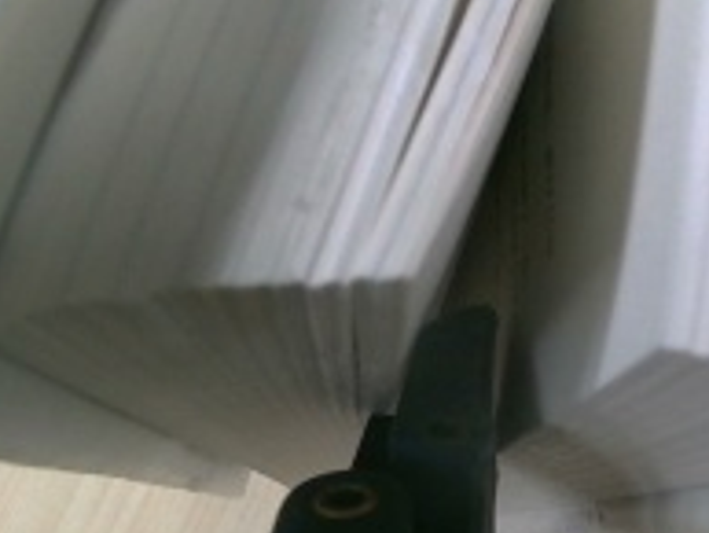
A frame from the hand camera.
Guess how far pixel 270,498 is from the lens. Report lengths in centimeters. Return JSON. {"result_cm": 26.3}
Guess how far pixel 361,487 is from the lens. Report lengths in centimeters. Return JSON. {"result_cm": 7.0}
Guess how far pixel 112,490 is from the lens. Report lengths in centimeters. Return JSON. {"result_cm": 29.4}
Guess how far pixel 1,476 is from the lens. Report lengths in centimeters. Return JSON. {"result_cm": 32.2}
